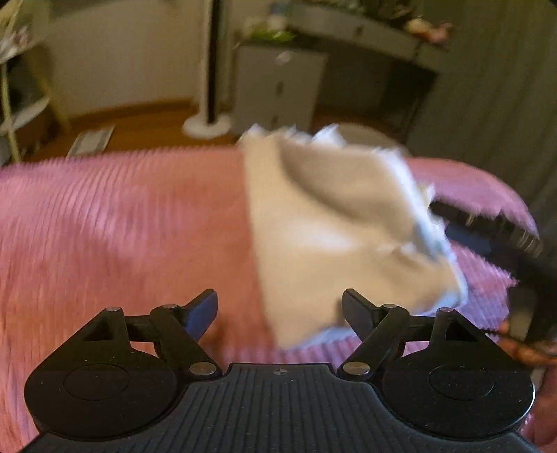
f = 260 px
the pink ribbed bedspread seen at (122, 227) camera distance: 23.9 centimeters
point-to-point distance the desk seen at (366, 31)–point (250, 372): 139.2 centimeters
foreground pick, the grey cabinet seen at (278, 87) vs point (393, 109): the grey cabinet seen at (278, 87)
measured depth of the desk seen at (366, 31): 92.4 centimeters
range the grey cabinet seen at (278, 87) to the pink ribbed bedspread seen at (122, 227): 110.7 centimeters
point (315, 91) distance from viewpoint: 115.1 centimeters
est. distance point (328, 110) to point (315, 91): 58.1 centimeters
